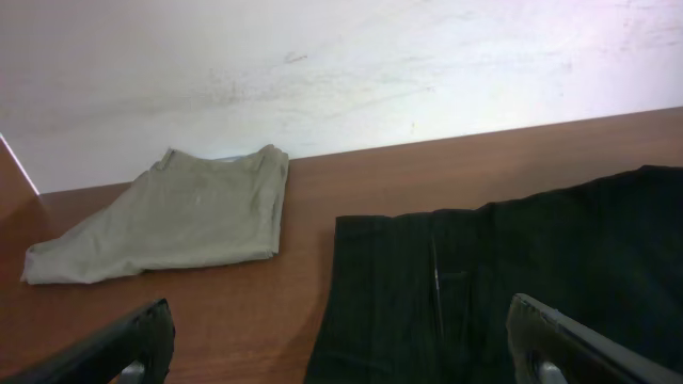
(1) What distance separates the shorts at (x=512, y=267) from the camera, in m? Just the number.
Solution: 0.330
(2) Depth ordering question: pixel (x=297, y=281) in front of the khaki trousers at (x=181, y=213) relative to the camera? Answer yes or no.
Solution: yes
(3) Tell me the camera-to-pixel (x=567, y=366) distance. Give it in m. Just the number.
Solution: 0.071
